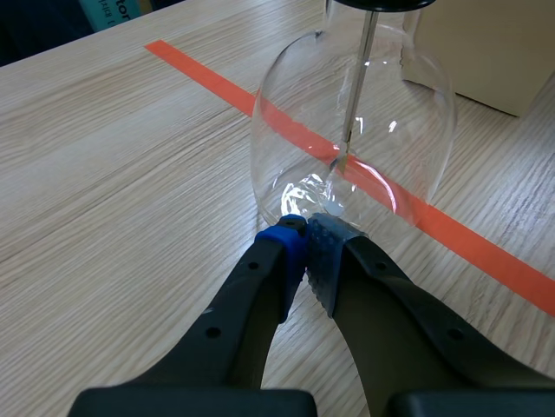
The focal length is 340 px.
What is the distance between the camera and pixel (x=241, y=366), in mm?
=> 65
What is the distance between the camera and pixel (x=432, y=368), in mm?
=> 65
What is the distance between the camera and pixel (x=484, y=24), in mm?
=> 226
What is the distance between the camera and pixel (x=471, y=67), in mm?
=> 246
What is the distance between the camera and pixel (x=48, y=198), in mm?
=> 206
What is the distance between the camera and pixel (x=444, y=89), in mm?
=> 260
